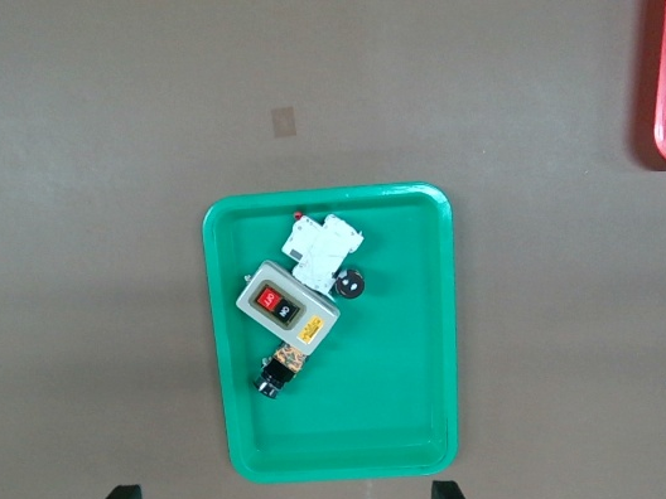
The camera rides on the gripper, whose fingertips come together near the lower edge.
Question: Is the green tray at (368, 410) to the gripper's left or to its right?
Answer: right

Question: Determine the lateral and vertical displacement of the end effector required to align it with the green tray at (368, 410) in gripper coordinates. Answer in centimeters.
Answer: Move the gripper 6.7 centimeters to the right and 9.5 centimeters down.

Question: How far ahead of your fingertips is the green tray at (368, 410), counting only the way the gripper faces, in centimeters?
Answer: Around 40.8 centimeters to go.

